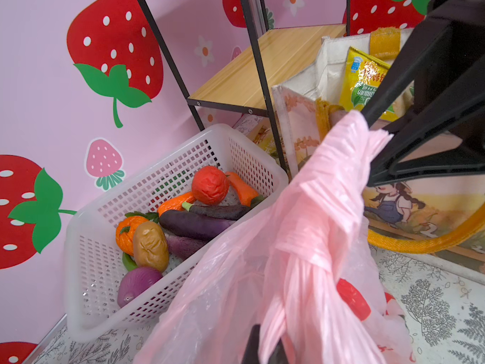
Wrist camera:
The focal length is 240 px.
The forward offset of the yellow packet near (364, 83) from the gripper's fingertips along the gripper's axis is 302 mm.
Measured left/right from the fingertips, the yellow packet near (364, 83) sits 143 mm to the right.
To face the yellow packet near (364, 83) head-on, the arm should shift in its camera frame up.
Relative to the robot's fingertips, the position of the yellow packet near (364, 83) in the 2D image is higher.
